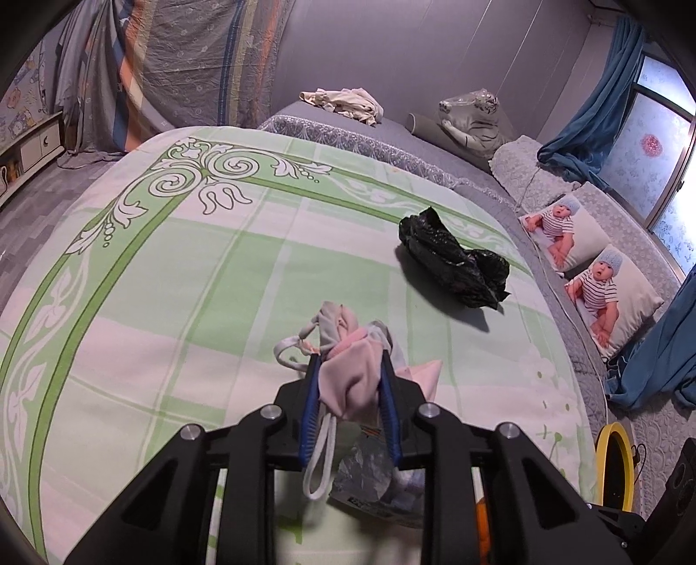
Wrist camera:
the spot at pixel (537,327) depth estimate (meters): 0.298
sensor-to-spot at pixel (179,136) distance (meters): 0.317
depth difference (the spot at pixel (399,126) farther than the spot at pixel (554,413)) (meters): 1.409
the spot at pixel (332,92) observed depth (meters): 1.257
